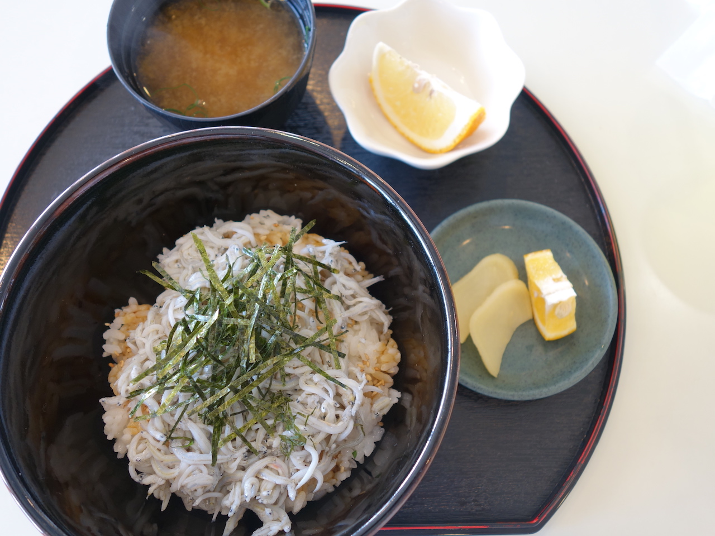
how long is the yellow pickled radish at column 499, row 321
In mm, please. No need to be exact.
around 43 millimetres
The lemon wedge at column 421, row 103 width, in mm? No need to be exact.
Maybe 34 millimetres.
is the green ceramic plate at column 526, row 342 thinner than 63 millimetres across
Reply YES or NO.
NO
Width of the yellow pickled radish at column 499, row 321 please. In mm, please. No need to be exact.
Around 21 millimetres, I'd say.
